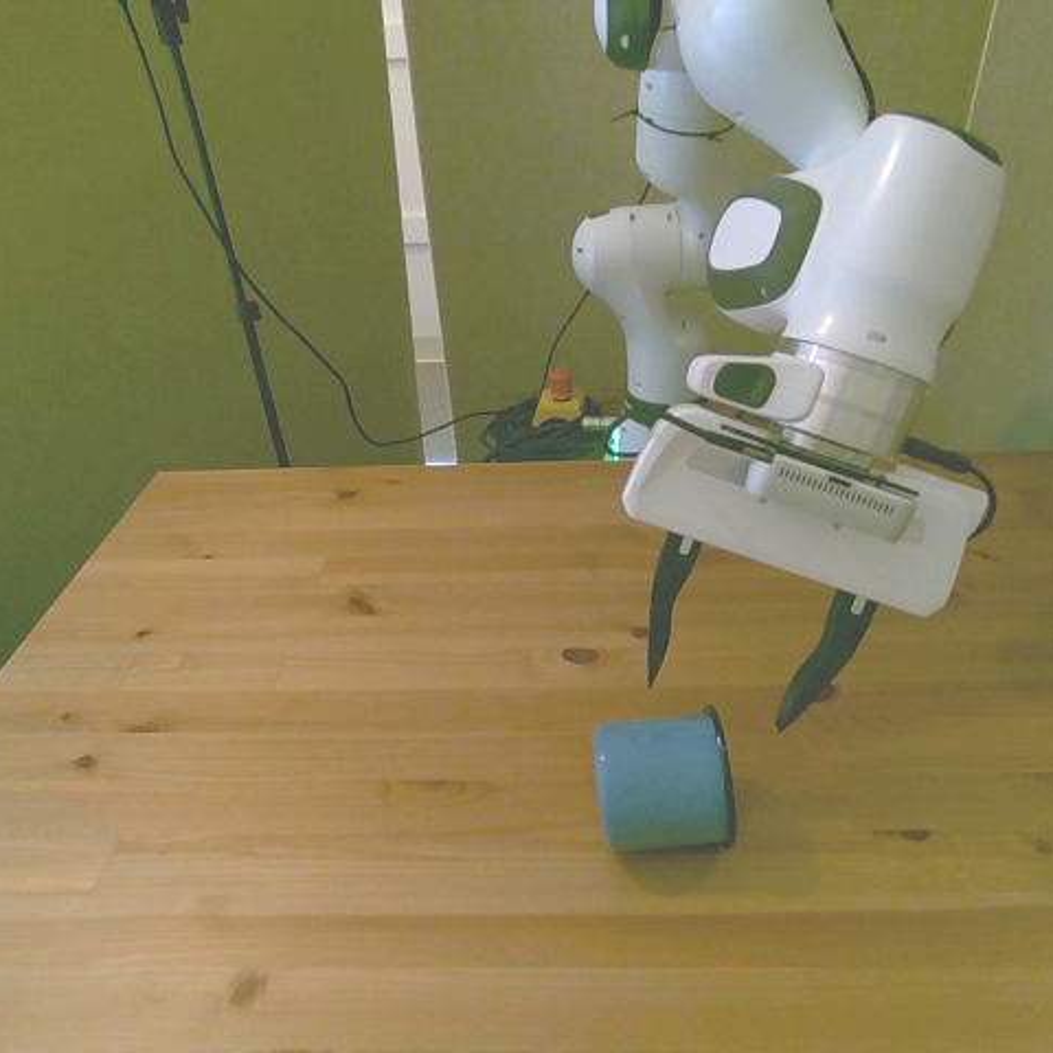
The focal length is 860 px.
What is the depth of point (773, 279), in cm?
49.9
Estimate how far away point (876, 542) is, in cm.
49.8
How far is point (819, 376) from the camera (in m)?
0.46
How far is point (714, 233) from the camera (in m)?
0.56
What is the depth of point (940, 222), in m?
0.44
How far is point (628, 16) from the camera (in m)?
0.76
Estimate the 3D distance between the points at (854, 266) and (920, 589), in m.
0.19
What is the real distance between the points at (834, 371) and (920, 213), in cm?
8.7
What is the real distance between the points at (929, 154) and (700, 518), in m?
0.22
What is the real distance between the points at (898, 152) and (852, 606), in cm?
25.0
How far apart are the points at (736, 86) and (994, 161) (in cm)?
25.5
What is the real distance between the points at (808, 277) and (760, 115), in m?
0.24
